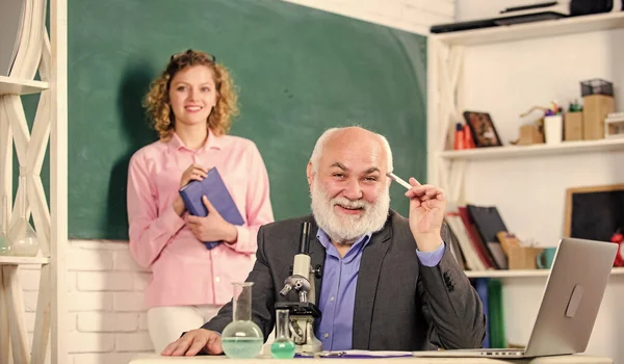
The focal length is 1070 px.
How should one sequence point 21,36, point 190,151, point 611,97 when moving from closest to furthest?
1. point 21,36
2. point 190,151
3. point 611,97

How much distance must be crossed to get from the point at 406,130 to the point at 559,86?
0.91 m

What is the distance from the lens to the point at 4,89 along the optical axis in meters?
4.17

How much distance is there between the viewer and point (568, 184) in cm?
608

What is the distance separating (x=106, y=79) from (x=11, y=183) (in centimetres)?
69

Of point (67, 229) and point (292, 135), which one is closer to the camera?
point (67, 229)

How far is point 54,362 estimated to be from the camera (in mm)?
4078

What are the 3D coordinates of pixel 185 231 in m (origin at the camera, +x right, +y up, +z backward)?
(-0.57, -0.22, -4.82)

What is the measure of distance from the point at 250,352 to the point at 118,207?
94.2 inches

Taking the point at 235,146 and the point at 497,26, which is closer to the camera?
the point at 235,146

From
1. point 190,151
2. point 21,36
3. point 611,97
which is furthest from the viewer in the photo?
point 611,97

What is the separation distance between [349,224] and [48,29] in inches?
73.3

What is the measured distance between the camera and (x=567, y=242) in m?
2.63

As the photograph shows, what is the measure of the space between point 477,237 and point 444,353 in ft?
11.2

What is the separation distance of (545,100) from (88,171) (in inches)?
109

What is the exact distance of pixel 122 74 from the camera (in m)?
4.90

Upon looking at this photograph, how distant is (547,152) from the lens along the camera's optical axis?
6.07 meters

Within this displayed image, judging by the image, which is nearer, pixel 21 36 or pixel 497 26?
pixel 21 36

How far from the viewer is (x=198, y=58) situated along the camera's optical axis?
4.94m

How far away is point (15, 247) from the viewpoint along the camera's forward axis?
160 inches

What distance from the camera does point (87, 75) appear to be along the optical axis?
4.78 meters

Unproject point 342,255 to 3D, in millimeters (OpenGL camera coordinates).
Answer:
(103, -247, -3586)

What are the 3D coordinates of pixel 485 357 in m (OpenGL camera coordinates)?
(0.42, -0.43, -2.60)
